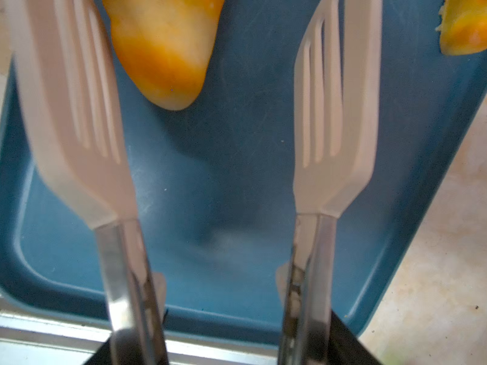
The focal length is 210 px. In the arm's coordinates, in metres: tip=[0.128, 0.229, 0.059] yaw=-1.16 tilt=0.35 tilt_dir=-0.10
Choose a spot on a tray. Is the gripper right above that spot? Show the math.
Tray: at (212, 155)
Where the gripper would land: (213, 245)
Offset right in the image ≈ -0.001 m
Offset up in the image ≈ 0.057 m
Image right, in the arm's axes = (cos(yaw), sin(yaw)) = (cos(-1.16), sin(-1.16)) = (0.399, -0.917)
Image up, in the arm's axes = (-sin(yaw), cos(yaw)) = (0.917, 0.399)
Move = offset right · image right + offset up · image up = -0.001 · (0.399, -0.917) + 0.057 · (0.917, 0.399) = (0.052, 0.024) m
Goal = tip + move = (0.128, 0.229) + (0.052, 0.024) = (0.180, 0.253) m
Distance to move = √(0.052² + 0.024²) = 0.057 m
Lined up (within 0.02 m)? 0.057 ≥ 0.02, so no
